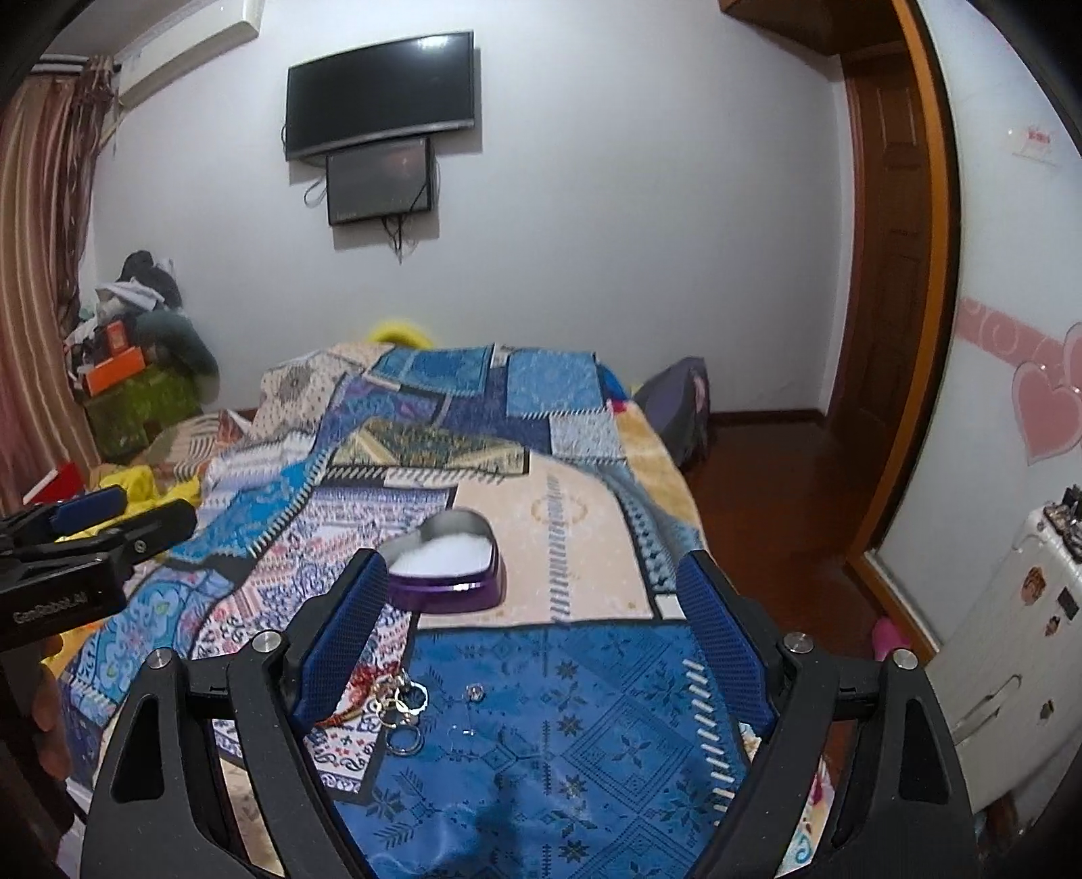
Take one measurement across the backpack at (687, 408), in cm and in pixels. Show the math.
True span: about 33.0 cm
Edge pixels: (663, 370), (709, 442)
Apparent span = sqrt((709 - 663)^2 + (442 - 370)^2) = 85 px
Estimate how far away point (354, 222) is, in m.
1.31
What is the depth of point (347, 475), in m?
0.45
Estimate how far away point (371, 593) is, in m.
0.10
